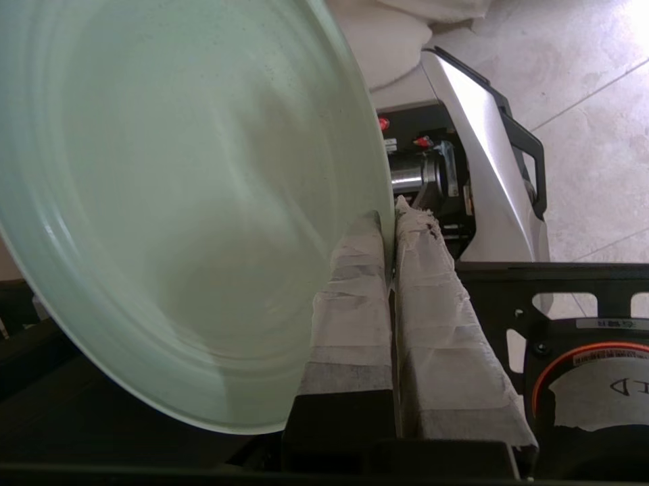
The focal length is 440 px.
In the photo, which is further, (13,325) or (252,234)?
(13,325)

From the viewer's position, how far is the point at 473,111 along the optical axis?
79.9 cm

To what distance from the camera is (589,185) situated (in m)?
0.981

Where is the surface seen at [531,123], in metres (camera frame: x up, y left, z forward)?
(0.280, -0.485, 0.985)

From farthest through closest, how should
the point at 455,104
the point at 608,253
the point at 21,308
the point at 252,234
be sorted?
the point at 608,253, the point at 455,104, the point at 21,308, the point at 252,234

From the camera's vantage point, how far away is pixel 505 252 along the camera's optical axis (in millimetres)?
853

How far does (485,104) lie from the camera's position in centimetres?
80.5

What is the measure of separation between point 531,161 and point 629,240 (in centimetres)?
39.9

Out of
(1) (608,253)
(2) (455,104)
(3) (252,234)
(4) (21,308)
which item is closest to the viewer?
(3) (252,234)

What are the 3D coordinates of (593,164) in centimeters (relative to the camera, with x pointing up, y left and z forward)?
(18.2, -62.2, 95.9)

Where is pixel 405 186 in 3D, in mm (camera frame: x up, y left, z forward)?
(122, -178, 931)

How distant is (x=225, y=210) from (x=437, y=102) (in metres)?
0.738

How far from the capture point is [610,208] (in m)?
0.980

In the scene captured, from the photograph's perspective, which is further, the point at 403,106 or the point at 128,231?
the point at 403,106

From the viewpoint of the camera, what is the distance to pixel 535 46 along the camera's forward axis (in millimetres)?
921

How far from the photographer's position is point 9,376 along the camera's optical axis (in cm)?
31.7

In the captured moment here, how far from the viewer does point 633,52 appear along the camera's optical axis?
849 mm

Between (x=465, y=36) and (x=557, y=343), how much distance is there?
917mm

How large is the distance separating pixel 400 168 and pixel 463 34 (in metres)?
0.351

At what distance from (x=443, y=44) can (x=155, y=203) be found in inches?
39.16

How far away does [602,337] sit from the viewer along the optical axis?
238 mm

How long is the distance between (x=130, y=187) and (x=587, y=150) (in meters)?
1.046
